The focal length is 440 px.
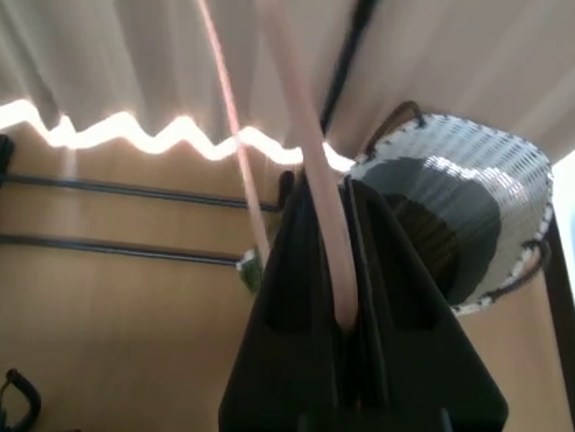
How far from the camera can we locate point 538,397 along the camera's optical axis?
3.544ft

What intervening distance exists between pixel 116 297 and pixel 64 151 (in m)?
0.430

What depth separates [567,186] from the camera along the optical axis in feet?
3.850

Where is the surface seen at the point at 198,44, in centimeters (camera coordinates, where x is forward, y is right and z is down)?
(90.2, -17.8, -34.9)

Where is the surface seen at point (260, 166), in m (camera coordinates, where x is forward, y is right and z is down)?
(1.224, -0.071, -0.136)

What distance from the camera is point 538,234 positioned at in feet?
2.681

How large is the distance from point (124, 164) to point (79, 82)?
23.3 centimetres

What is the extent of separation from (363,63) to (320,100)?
15.0 cm

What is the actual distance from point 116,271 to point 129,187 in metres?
0.220

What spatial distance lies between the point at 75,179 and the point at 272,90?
1.842 feet

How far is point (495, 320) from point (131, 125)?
3.600ft

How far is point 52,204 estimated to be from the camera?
1.121 m

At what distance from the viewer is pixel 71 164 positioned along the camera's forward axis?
3.835 feet

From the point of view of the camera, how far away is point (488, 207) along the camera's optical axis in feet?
3.324

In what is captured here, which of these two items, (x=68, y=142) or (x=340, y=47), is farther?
(x=68, y=142)

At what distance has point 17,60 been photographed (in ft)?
3.155

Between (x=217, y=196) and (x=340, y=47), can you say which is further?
(x=217, y=196)

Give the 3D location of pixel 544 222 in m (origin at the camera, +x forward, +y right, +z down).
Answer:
(0.824, 0.493, 0.012)

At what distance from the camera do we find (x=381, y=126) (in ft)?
3.746

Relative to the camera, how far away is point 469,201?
104.2 centimetres

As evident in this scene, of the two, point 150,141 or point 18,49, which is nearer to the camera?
point 18,49
